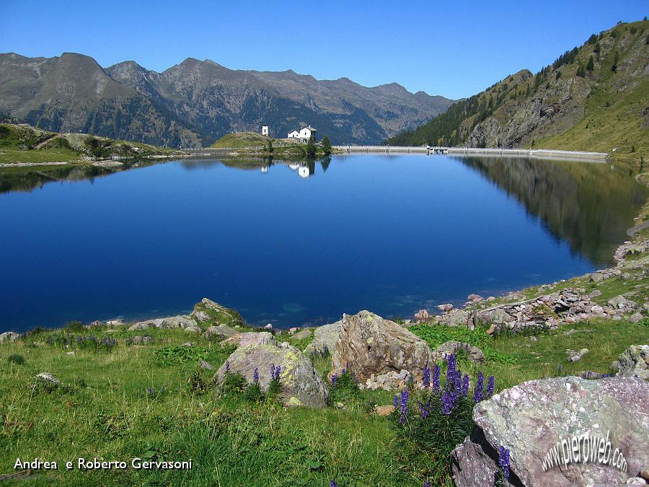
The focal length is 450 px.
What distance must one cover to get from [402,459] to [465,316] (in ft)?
60.3

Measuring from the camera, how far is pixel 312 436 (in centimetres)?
911

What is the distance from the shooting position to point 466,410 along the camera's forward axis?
8.48 m

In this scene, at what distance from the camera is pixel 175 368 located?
47.0 feet

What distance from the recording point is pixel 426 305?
36.2 metres

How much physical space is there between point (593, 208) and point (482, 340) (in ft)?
211

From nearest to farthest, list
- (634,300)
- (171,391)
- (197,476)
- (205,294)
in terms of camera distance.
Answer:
1. (197,476)
2. (171,391)
3. (634,300)
4. (205,294)

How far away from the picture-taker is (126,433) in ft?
28.4

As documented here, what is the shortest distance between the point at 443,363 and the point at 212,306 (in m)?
17.3

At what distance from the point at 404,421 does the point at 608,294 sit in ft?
76.3

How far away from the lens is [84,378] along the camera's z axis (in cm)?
1240

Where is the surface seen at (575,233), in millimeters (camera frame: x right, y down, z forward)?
(33102, -1334, 59906)

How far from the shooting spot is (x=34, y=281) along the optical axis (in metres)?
40.8

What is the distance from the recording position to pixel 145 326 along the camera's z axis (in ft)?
77.5

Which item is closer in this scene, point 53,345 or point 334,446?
point 334,446

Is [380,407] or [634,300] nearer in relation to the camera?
[380,407]

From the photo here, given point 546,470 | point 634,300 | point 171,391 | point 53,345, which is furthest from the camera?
point 634,300

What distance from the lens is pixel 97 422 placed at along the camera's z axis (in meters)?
8.94

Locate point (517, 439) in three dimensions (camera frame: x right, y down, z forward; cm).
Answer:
(283, 288, 666)

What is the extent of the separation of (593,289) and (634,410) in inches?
1009

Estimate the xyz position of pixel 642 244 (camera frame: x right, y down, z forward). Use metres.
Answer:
(31.59, 0.07, 45.09)

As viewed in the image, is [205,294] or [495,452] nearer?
[495,452]

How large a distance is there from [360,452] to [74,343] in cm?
1401
